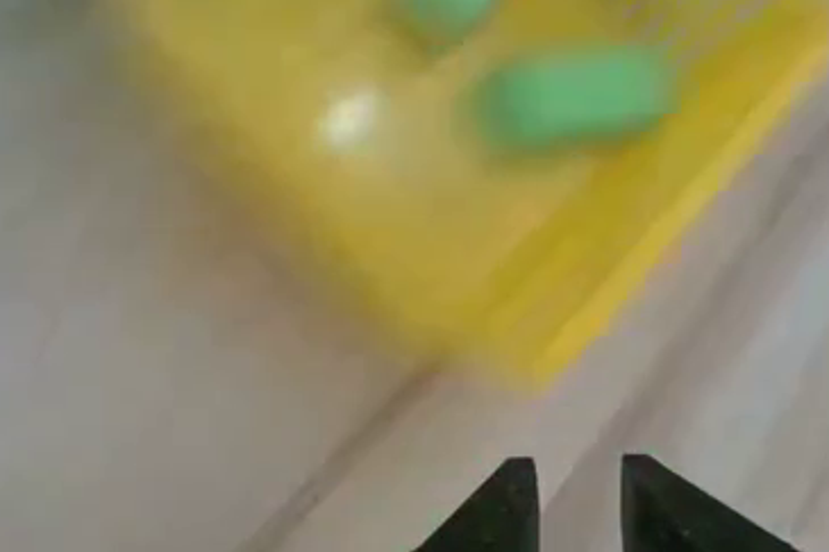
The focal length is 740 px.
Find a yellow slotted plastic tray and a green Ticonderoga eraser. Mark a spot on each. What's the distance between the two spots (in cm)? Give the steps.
Yellow slotted plastic tray: pixel (491, 251), depth ≈ 18.5 cm
Green Ticonderoga eraser: pixel (568, 96), depth ≈ 19.1 cm
Offset in the image plane ≈ 4.6 cm
Depth offset = 19.1 - 18.5 = 0.6 cm
Total distance = √(offset in the image plane² + depth offset²) = √(4.6² + 0.6²) = 4.6 cm
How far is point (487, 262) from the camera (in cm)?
18.3
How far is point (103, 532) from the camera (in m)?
0.13
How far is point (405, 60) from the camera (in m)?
0.18
